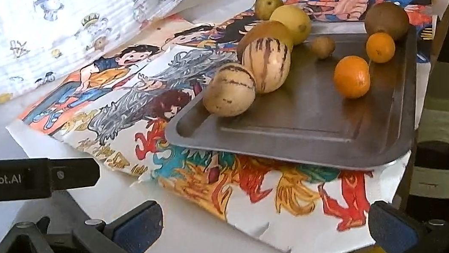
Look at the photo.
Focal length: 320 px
The orange near (350, 77) sits toward which compass direction, west or east, if this photo was taken with the camera level and looking south?
west
Where should a robot be, right or left of the orange near (350, 77), to pull it away from the side edge of the picture it's nearest?
left
Relative to the lemon near (291, 16), does the orange near (350, 77) belong to the background or the foreground of the shot?
the foreground
If y increases upward from the bottom of the image, is the y of the lemon near (291, 16) minus the y of the orange near (350, 77) positive or negative?
positive
Which of the lemon near (291, 16) or the orange near (350, 77) could a straight wire from the camera reach only using the longer length?
the lemon
